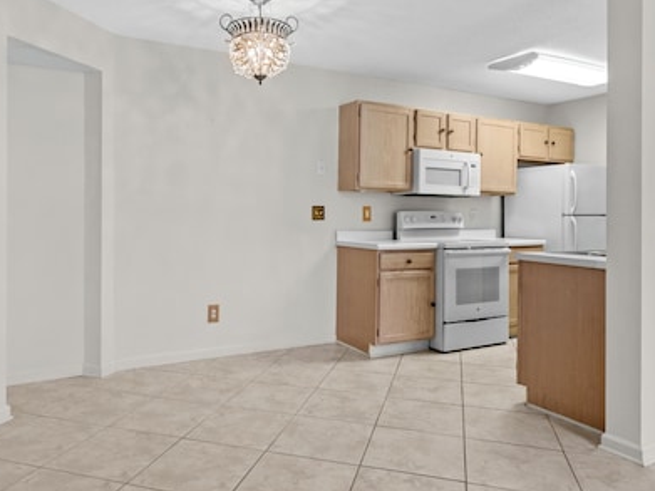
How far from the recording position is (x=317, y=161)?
4198mm

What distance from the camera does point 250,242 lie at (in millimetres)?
3934

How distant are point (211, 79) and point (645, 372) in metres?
3.12

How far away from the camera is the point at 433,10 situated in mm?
3002

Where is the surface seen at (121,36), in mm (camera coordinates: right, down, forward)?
(-1390, -1412, 3337)

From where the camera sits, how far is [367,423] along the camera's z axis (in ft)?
8.97

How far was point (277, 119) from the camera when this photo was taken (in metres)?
3.99

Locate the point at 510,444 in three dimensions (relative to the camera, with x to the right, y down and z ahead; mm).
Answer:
(833, 909, 2527)

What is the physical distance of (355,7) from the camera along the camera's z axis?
2914mm

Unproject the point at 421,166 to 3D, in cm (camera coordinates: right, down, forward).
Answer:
(76, -65, 428)

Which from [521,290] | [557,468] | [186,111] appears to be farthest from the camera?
[186,111]

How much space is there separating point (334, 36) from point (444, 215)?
2.07 m

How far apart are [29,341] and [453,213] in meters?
3.57

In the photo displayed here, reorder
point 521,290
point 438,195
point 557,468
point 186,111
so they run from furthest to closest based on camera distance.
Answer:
point 438,195
point 186,111
point 521,290
point 557,468

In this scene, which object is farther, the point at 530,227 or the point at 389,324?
the point at 530,227

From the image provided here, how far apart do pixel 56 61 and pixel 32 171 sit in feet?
2.31

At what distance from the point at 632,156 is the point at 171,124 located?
2.76m

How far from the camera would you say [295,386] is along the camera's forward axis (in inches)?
129

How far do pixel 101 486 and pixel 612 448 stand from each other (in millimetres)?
2176

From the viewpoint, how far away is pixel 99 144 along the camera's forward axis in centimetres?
324

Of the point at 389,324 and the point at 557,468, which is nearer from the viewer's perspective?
the point at 557,468

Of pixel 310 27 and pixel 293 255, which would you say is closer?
pixel 310 27

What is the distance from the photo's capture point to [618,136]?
237 cm
